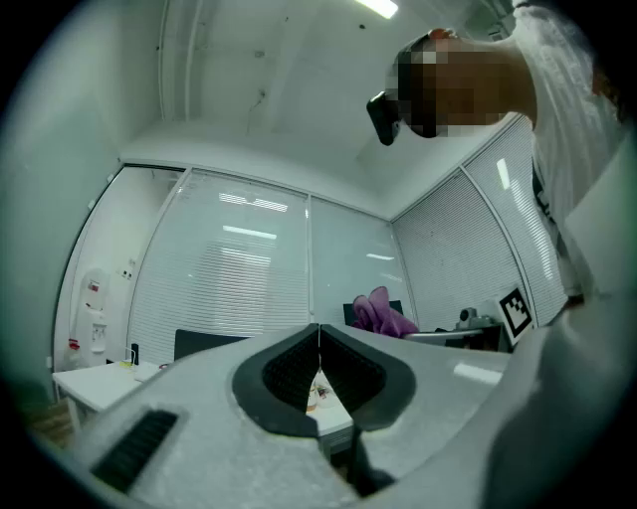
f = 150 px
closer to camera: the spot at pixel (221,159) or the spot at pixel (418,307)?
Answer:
the spot at pixel (221,159)
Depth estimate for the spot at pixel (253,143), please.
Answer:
1.61 m
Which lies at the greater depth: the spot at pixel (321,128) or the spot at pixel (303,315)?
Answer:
the spot at pixel (321,128)
